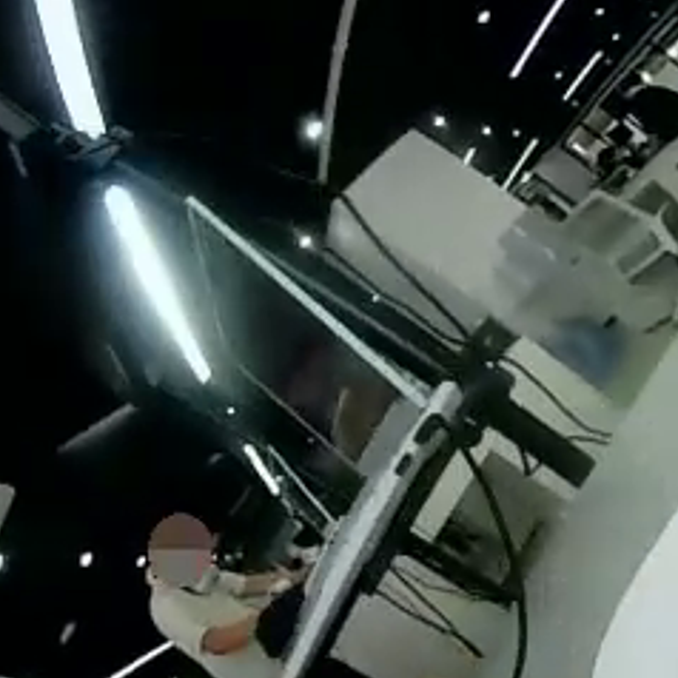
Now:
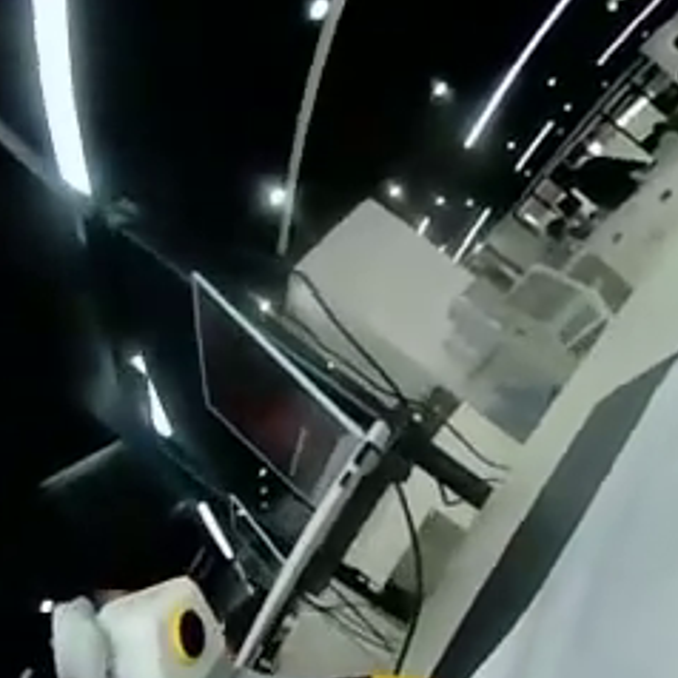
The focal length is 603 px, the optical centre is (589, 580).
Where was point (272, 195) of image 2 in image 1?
[308, 128]
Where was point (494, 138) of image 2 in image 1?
[540, 67]
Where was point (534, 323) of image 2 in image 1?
[590, 253]
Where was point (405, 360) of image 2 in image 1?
[454, 290]
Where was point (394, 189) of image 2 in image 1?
[438, 119]
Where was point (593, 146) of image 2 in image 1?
[645, 76]
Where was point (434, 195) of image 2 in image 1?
[480, 125]
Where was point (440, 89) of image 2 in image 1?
[483, 17]
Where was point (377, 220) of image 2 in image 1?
[421, 149]
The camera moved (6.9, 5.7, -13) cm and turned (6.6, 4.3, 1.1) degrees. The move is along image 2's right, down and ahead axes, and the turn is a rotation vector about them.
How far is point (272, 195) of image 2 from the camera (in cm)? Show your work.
Match in image 1: (308, 128)
Lens distortion: too large to triangulate
Depth ≈ 304.7 cm
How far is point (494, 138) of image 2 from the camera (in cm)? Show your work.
Match in image 1: (540, 67)
Lens distortion: too large to triangulate
Depth ≈ 413.1 cm
